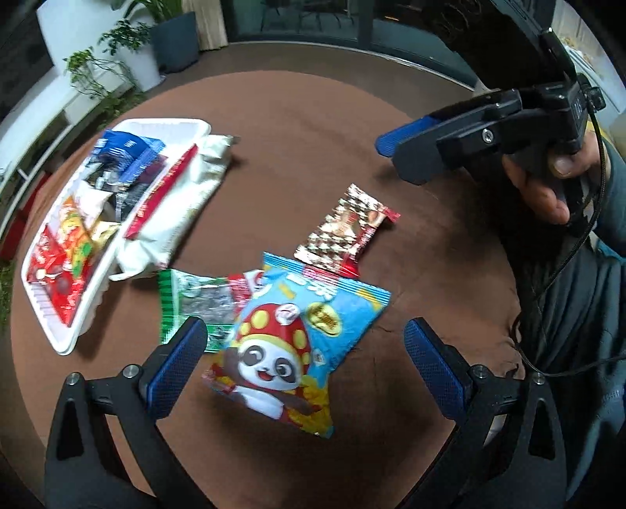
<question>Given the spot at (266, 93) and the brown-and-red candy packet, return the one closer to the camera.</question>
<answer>The brown-and-red candy packet</answer>
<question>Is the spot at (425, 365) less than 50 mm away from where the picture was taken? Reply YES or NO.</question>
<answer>NO</answer>
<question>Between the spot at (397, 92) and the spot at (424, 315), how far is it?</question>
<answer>1601 mm</answer>
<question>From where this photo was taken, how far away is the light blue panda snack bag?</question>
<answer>134 mm</answer>
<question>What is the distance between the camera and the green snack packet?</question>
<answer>167 mm</answer>
